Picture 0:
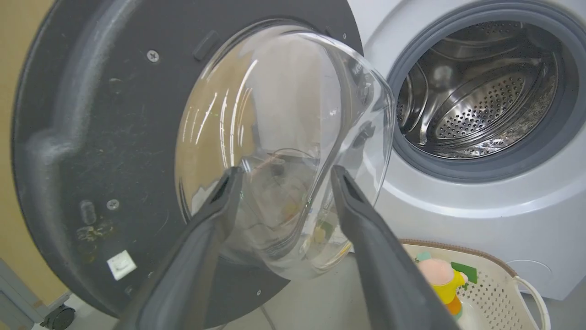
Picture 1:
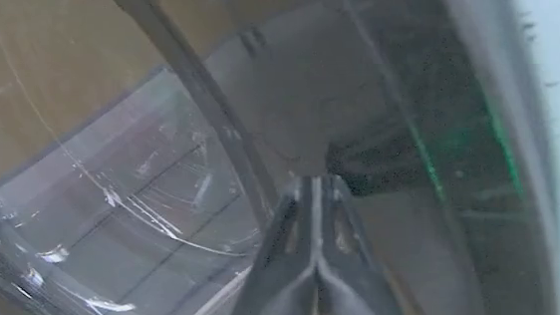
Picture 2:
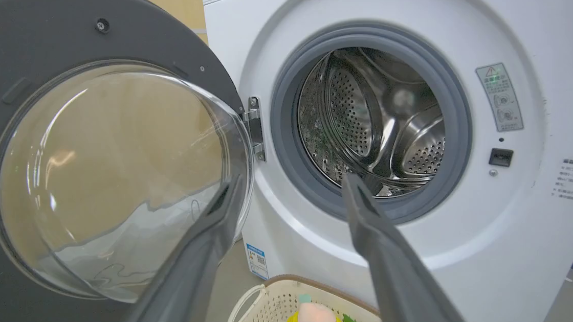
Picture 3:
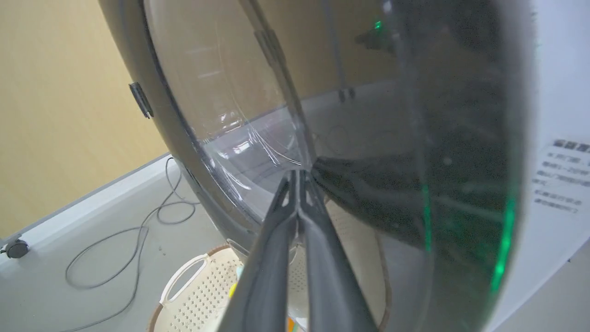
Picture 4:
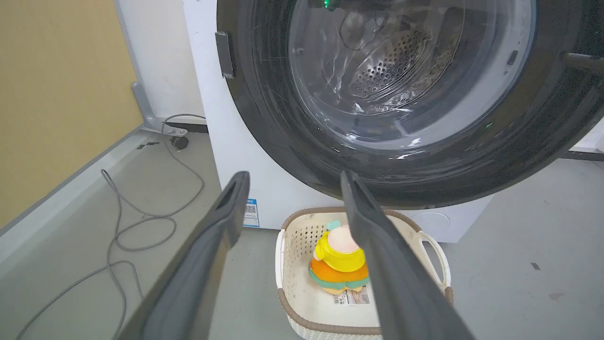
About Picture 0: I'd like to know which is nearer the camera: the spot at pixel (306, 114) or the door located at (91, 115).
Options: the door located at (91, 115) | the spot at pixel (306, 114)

the door located at (91, 115)

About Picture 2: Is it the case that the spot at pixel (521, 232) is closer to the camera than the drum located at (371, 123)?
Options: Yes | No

Yes

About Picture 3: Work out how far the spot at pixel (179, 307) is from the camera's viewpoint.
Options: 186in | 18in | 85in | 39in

18in

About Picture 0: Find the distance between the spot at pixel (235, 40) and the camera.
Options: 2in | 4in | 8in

8in

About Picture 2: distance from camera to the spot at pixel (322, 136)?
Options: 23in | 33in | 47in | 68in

33in

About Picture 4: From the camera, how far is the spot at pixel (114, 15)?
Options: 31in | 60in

31in

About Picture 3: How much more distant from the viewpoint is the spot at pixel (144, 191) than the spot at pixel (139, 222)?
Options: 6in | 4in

6in

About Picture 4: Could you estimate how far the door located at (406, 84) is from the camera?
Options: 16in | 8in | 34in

16in

